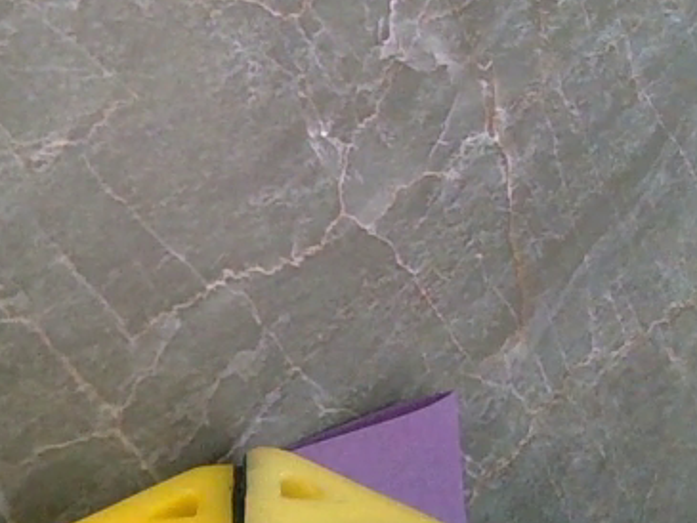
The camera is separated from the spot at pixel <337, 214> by 4.0 in.
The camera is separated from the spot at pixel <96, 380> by 3.2 in.
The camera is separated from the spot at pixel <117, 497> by 3.4 in.
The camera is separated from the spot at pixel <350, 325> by 4.1 in.
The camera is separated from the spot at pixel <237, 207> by 3.6 in.
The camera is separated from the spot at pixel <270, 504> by 3.1 in.
